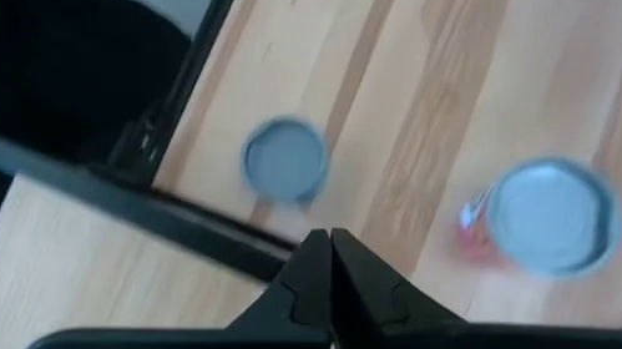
From the camera's viewpoint, the farther of the surface at x=102, y=4 and the surface at x=51, y=278 is the surface at x=102, y=4.
Looking through the camera, the surface at x=611, y=162 is about 28.9 centimeters away.
The surface at x=102, y=4 and the surface at x=298, y=148 are 53.9 centimeters apart.
The depth gap between the surface at x=418, y=325 and the farther surface at x=349, y=224 is 25.1 centimeters.
